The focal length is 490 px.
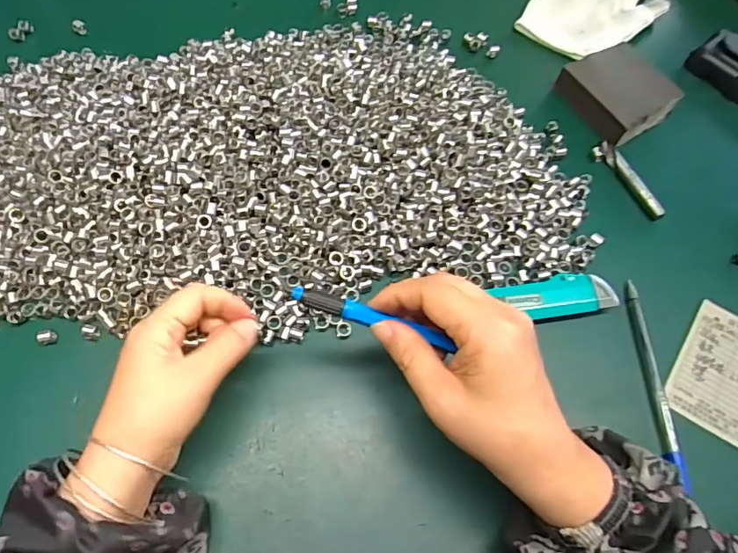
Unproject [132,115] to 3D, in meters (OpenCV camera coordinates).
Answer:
(-0.196, -0.133, 0.395)

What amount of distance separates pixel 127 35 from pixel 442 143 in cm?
32.2

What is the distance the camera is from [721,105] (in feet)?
1.571

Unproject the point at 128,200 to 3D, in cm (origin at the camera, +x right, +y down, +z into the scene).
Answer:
(-18.0, -5.7, 35.6)

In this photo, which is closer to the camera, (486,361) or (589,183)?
(486,361)

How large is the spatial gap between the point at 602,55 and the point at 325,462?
416 millimetres

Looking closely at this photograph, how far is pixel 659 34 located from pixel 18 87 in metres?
0.612

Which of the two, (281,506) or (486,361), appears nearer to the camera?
(486,361)

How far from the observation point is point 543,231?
15.05 inches

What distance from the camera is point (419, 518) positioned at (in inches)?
11.90

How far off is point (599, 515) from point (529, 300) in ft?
0.490

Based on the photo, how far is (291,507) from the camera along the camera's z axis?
0.298m

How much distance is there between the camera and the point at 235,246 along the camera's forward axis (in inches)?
13.95

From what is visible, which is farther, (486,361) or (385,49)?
(385,49)

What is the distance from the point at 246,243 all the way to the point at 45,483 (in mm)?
191

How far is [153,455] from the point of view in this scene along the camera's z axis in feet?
0.803

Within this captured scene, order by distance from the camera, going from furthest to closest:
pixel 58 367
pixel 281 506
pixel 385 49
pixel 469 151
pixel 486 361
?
pixel 385 49
pixel 469 151
pixel 58 367
pixel 281 506
pixel 486 361

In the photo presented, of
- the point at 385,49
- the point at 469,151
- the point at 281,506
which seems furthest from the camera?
the point at 385,49

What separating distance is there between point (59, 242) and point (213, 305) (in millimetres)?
155

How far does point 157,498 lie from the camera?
286 millimetres

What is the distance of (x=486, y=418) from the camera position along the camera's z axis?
0.738 feet

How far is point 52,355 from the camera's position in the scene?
0.329 m

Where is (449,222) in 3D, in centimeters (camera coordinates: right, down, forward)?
(6.1, -4.1, 37.7)
